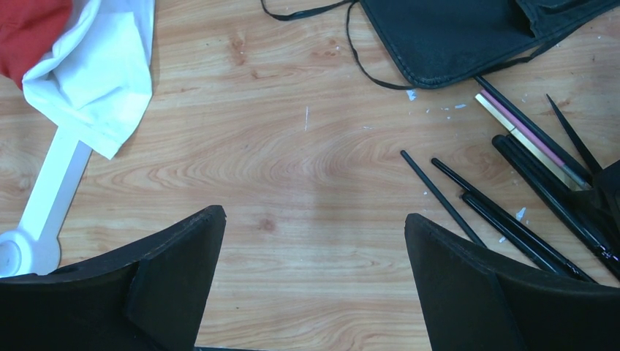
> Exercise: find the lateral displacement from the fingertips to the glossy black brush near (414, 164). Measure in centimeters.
8.3 cm right
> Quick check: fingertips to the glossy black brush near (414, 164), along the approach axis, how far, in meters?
~0.101 m
